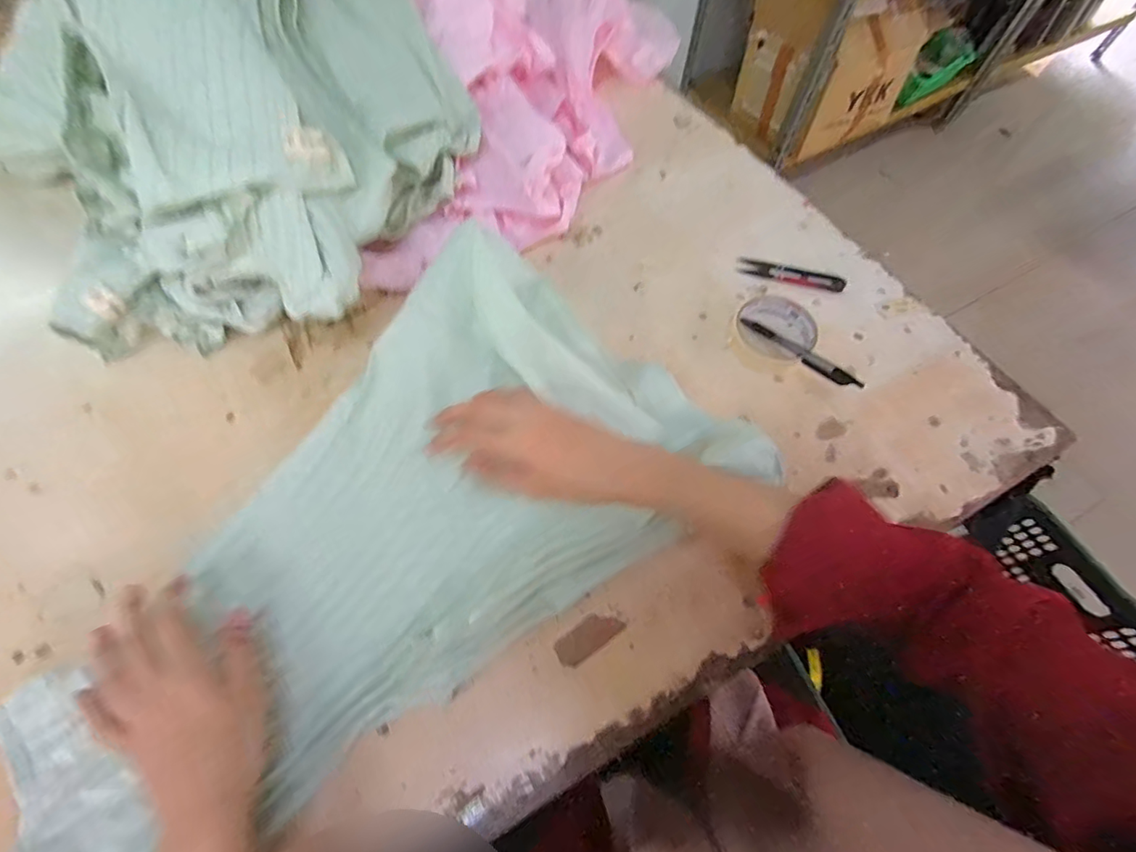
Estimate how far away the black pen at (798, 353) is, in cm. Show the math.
Edge pixels: (738, 318), (859, 387)
Real size across the view: about 13.8 cm
Size in the image = sqrt((859 - 738)^2 + (387 - 318)^2) = 139 px
Focal length: about 500 px
Depth = focal length * real size / size in the image = 500 * 13.8 / 139 = 49.6 cm
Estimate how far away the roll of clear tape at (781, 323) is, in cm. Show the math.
Edge pixels: (736, 327), (817, 327)
Real size across the view: about 8.5 cm
Size in the image = 817 - 736 = 81 px
Depth = focal length * real size / size in the image = 500 * 8.5 / 81 = 52.5 cm
